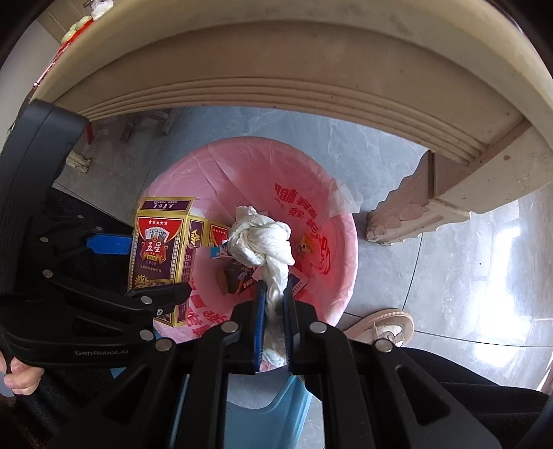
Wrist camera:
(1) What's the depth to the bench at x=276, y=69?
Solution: 7.8 centimetres
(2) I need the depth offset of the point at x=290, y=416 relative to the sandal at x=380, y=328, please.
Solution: -8.0 centimetres
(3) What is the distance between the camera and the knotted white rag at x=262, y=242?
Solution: 11.5 centimetres
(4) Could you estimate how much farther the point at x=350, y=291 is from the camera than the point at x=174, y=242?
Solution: 3.4 centimetres
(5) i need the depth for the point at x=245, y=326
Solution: 8.3 centimetres
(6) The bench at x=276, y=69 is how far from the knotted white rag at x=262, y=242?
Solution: 9.0 centimetres
